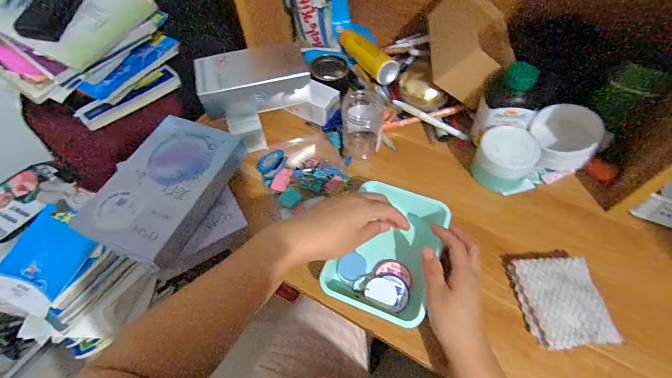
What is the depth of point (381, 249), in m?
0.414
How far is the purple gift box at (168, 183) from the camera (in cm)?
45.7
